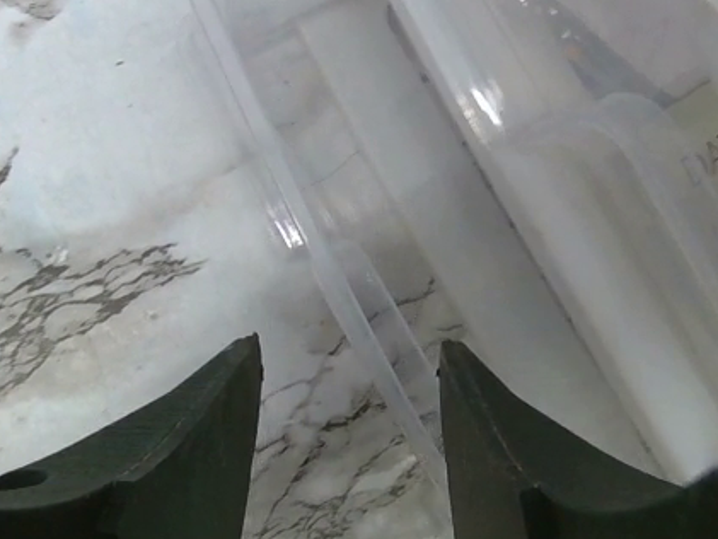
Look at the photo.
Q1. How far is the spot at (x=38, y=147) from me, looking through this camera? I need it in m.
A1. ~0.187 meters

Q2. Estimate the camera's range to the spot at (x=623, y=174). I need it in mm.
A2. ~130 millimeters

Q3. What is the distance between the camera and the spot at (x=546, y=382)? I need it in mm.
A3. ~214 millimeters

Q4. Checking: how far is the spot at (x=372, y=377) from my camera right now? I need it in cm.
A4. ~20.2 centimeters

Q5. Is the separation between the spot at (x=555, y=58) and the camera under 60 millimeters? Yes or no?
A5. no

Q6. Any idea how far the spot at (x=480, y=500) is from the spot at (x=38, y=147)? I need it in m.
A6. ~0.158 meters

